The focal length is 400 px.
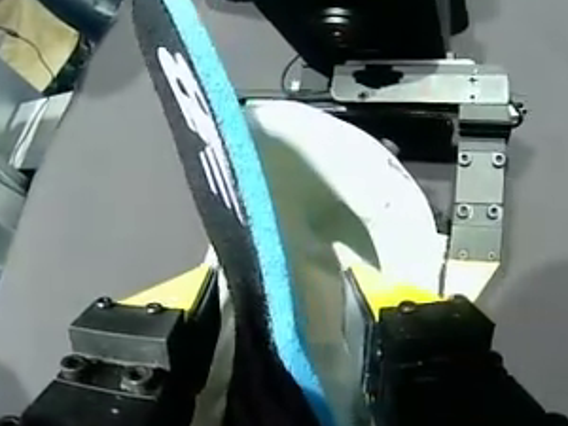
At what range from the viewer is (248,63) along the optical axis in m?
0.298

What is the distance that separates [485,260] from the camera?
0.134m

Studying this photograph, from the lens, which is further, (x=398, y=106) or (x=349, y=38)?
(x=398, y=106)

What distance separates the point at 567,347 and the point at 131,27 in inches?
19.39

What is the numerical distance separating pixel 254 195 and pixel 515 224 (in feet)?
0.513

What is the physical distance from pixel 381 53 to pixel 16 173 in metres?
0.793

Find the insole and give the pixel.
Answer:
(214, 171)

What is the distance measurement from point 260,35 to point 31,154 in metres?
0.782

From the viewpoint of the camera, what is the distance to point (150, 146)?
309 millimetres

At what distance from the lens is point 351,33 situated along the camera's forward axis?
0.130m

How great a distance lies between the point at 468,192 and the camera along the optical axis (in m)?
0.144

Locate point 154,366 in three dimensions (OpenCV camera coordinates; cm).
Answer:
(-2.8, 3.5, 8.1)

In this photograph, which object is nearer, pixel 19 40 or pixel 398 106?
pixel 398 106

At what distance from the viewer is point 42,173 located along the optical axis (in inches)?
14.53

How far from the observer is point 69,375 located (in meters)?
0.077

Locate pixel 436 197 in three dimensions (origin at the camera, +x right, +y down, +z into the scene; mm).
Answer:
(80, -6, 201)

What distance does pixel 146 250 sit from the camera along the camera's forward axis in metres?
0.270

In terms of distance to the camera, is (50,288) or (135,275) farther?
(50,288)
